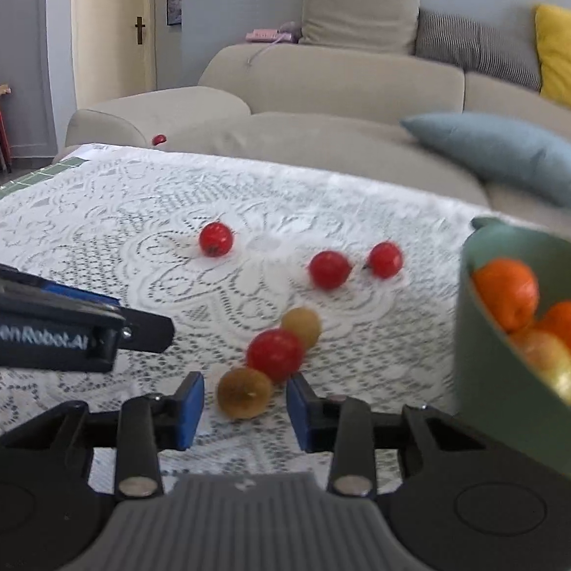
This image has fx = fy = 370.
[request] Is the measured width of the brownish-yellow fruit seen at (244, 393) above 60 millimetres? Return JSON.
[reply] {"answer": false}
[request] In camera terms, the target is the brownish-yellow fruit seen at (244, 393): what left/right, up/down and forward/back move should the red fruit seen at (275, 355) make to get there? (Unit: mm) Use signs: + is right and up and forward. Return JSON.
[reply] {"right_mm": -16, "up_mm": -16, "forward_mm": -15}
